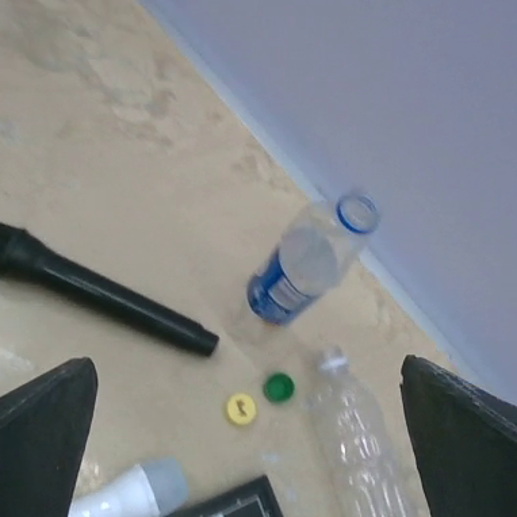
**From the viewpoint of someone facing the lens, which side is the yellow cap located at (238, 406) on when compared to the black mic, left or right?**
left

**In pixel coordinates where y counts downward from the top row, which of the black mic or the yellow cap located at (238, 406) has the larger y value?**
the yellow cap

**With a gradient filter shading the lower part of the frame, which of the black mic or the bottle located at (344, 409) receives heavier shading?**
the bottle

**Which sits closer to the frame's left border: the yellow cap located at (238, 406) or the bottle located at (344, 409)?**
the yellow cap

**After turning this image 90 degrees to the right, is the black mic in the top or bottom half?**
top

